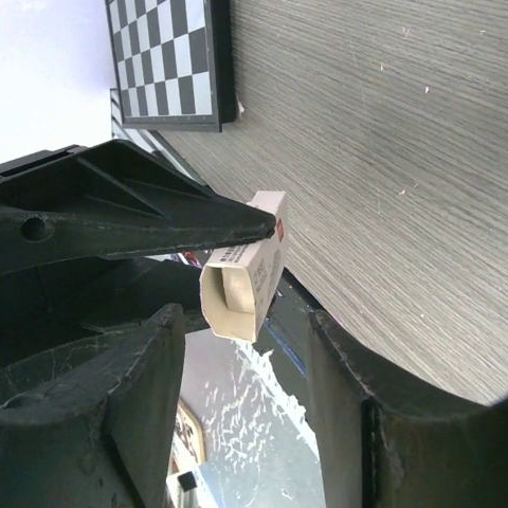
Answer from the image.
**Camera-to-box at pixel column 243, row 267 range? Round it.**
approximately 15 cm

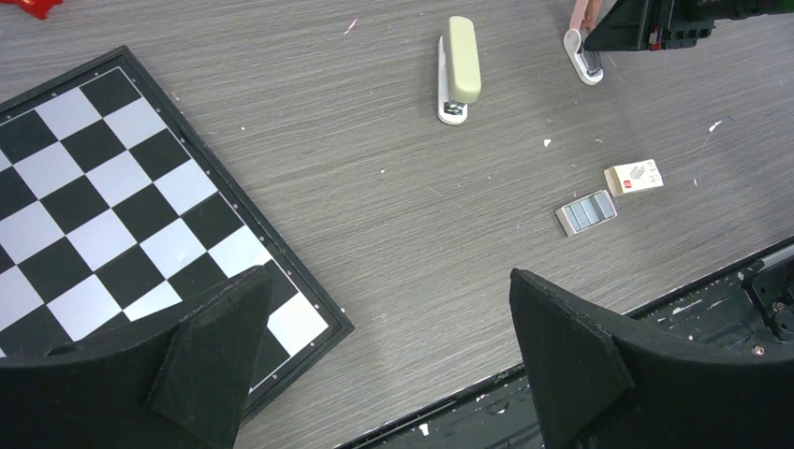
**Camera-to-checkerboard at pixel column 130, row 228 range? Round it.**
approximately 31 cm

